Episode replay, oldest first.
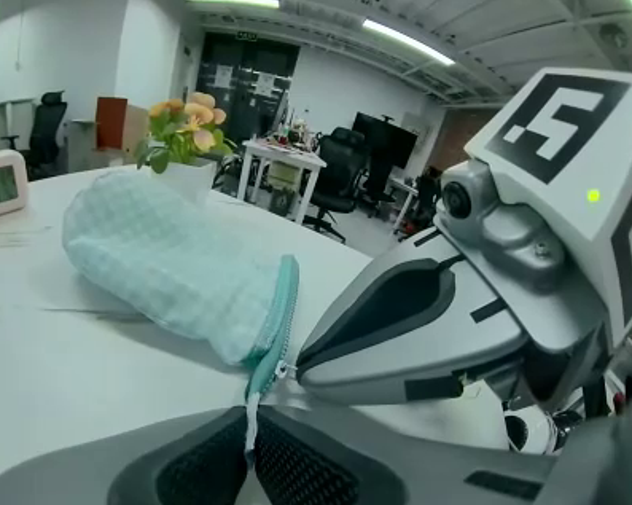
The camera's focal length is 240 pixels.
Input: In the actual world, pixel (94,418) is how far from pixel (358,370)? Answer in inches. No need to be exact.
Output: 5
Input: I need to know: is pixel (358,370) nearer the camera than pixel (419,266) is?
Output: Yep
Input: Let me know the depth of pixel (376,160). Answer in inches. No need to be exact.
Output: 171
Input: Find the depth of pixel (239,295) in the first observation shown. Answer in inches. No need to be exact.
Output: 6
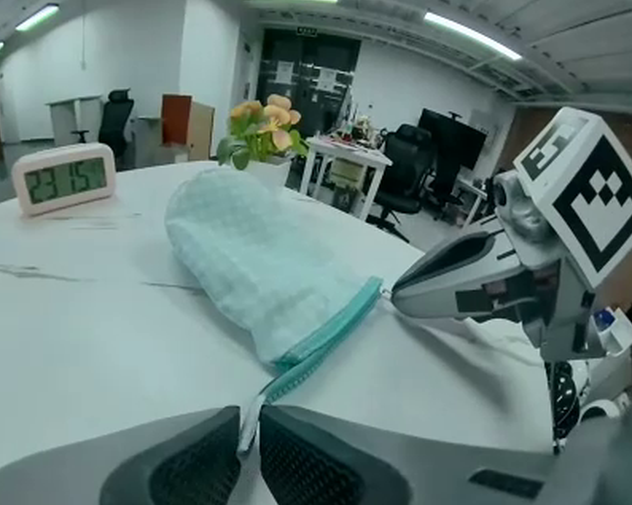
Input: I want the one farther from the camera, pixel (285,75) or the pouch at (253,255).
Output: pixel (285,75)
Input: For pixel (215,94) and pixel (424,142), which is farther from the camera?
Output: pixel (215,94)
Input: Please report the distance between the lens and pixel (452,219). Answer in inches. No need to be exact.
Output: 160
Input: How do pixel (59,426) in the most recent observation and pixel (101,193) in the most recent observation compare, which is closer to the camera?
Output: pixel (59,426) in the most recent observation
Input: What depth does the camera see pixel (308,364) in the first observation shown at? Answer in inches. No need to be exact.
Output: 5
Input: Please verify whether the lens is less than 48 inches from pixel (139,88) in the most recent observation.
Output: Nope
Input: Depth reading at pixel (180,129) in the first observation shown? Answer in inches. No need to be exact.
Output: 9
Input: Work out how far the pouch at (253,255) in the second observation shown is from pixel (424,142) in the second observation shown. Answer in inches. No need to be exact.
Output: 102
